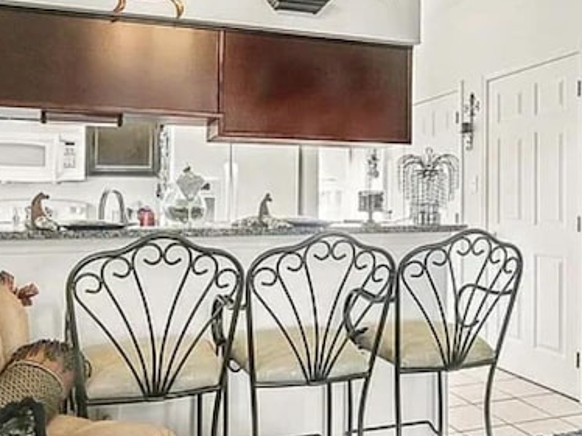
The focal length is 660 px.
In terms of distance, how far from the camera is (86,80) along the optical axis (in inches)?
106

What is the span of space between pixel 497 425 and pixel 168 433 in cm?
226

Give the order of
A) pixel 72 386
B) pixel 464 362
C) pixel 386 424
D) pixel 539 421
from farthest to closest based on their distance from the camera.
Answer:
pixel 539 421
pixel 386 424
pixel 464 362
pixel 72 386

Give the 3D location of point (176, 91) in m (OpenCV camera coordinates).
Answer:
(-0.49, -0.55, 2.82)

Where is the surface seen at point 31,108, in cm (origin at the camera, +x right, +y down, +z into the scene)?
(-104, -44, 264)

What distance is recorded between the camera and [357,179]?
4.54 metres

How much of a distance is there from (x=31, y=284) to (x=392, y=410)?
1670mm

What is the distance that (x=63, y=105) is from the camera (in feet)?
8.75

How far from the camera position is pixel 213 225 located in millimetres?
3013

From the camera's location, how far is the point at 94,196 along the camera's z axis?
3.76 m

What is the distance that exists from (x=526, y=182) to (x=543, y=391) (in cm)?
133

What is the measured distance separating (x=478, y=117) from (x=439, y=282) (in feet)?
6.94

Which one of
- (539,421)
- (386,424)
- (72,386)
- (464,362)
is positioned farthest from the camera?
(539,421)

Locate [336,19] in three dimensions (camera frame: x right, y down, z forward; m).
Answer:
(0.21, -0.92, 3.01)

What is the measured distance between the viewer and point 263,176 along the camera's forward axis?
4008 millimetres

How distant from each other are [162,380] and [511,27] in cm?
355

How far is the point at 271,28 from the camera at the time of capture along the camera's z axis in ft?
9.56

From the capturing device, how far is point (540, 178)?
425 cm

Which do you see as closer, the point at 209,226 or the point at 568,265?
the point at 209,226

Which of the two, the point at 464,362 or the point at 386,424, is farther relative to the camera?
the point at 386,424

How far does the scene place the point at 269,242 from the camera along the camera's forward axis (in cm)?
280

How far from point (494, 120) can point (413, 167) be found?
1.64 m

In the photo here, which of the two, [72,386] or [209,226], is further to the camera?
[209,226]
